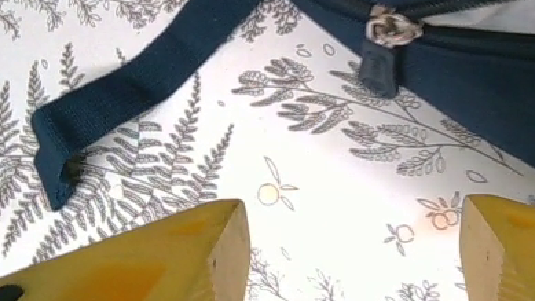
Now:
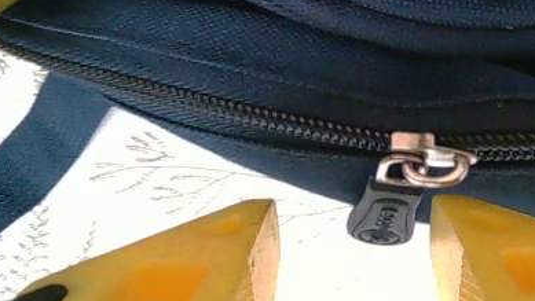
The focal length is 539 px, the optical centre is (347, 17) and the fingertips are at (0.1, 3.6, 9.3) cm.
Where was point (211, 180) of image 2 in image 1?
[330, 105]
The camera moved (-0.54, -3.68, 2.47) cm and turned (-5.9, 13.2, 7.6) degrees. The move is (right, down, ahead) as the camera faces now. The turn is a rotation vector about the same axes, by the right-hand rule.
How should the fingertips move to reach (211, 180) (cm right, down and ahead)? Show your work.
Same point in image 1: (330, 105)
Lens distortion: small
Without the rotation = (330, 105) rotated by (5.9, -13.2, -7.6) degrees = (212, 60)
Disparity in y = 60 - 180 = -120 px
Pixels from centre = 60 - 17 = 43 px
Depth = (focal length * move down - pixels from centre * move ahead) / disparity = (539 * (-3.68) - 43 * 2.47) / (-120) = (-1983.52 - 106.21) / (-120) = -2089.73 / (-120) = 17.4 cm
Right of the camera = (x - centre x) * depth / focal length = (211 - 347) * 17.4 / 539 = -4.4 cm
Down from the camera = (y - centre y) * depth / focal length = (180 - 17) * 17.4 / 539 = 5.3 cm
From the fingertips = (right, down, depth) - fingertips = (-4.4, 5.3, 17.4) - (0.1, 3.6, 9.3) = (-4.5, 1.7, 8.1) cm
Is that point where the fingertips would close? no
